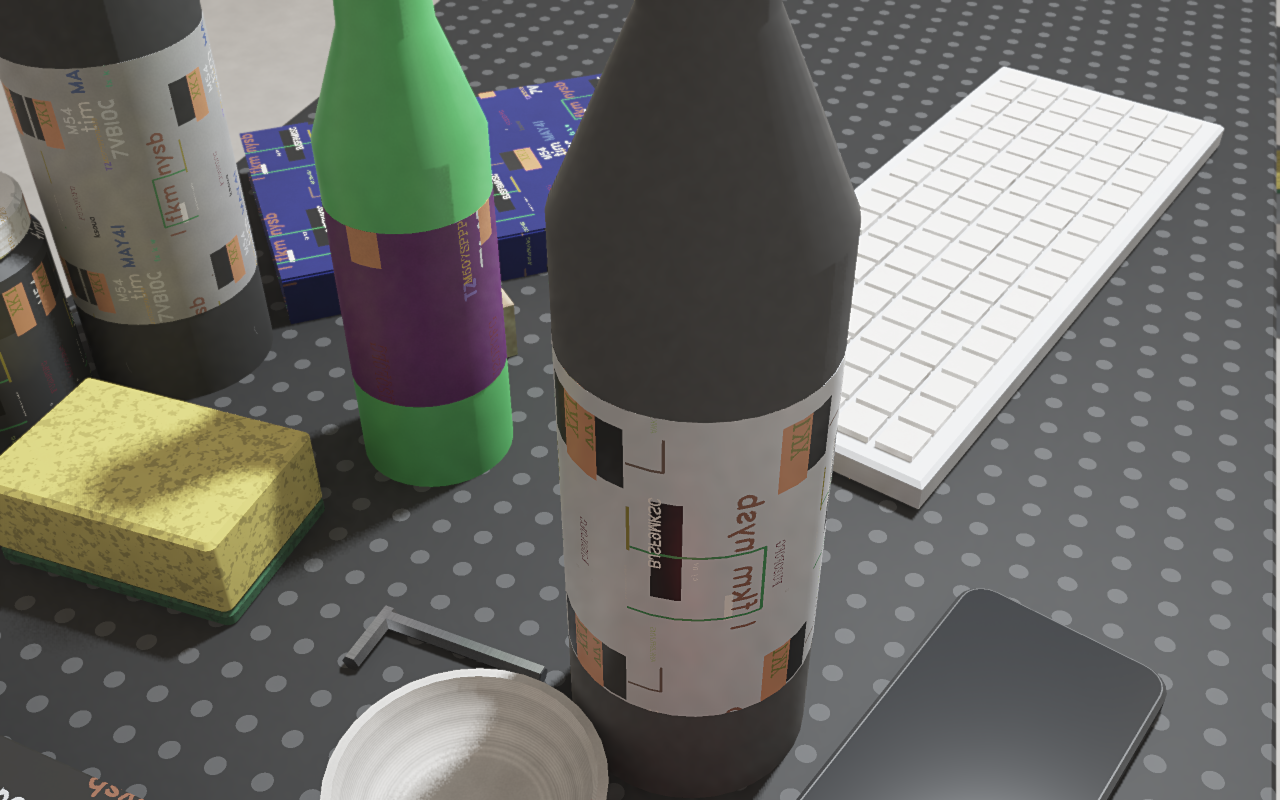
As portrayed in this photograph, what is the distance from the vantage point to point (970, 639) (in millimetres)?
443

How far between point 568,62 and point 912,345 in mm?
355

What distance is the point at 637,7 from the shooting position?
28.2 cm

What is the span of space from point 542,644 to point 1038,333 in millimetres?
261

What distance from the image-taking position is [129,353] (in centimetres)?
54.2

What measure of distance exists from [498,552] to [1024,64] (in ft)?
1.662

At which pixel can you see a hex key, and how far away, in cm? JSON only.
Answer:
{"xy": [439, 641], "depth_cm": 44.8}

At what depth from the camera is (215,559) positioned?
1.441ft

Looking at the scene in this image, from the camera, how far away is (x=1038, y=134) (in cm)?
70.4

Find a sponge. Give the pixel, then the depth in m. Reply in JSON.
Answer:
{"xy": [158, 499], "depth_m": 0.452}

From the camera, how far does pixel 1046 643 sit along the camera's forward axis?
44.1 centimetres

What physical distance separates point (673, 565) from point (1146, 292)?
0.370 meters

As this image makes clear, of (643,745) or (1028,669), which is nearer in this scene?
(643,745)

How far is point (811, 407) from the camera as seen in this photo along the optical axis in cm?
32.2

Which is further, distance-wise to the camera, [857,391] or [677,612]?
[857,391]

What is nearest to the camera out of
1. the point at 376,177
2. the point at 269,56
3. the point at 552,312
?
the point at 552,312

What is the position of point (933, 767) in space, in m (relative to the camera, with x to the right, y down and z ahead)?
(0.090, 0.112, 0.403)

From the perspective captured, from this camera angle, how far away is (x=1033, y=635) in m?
0.444

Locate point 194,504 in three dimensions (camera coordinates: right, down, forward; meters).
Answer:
(-0.152, 0.036, 0.450)
